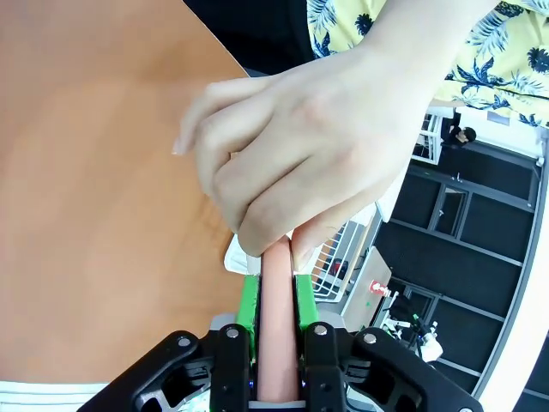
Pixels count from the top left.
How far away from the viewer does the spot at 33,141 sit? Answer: 0.265 m
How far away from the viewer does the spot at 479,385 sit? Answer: 3.347 m
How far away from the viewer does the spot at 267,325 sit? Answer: 0.124 m
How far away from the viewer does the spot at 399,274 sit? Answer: 4.563 m
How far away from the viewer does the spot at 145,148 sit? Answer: 0.395 m
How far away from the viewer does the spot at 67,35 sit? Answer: 0.252 m
